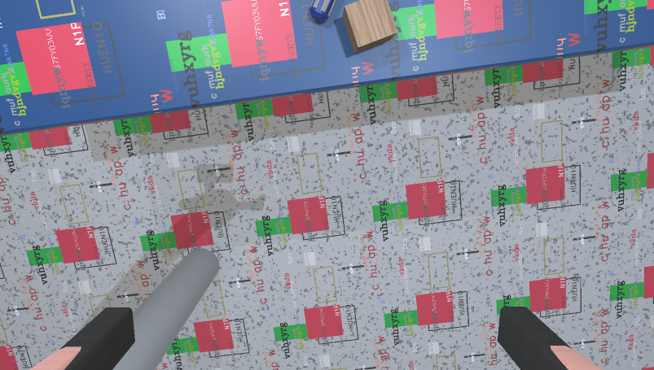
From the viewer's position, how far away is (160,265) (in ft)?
3.238

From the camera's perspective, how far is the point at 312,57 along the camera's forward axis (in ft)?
0.959

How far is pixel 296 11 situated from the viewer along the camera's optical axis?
0.286m

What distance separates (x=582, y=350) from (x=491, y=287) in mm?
322

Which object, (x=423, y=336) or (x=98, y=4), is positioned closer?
(x=98, y=4)

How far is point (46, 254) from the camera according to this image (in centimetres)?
97.7

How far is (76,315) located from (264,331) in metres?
0.499

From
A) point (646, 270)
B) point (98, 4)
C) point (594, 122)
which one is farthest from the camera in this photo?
point (646, 270)

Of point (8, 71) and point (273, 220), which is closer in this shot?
point (8, 71)

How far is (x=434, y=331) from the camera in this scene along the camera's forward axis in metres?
1.034

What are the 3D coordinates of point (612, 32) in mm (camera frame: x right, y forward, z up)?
(214, 293, 115)

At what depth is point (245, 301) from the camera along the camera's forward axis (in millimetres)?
1009

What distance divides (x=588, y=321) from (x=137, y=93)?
1.207 metres

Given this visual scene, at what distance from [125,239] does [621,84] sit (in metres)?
1.271

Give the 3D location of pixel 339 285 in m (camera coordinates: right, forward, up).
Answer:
(0.032, 1.005, -0.263)

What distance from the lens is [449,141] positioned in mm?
942

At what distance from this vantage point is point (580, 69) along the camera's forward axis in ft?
3.008
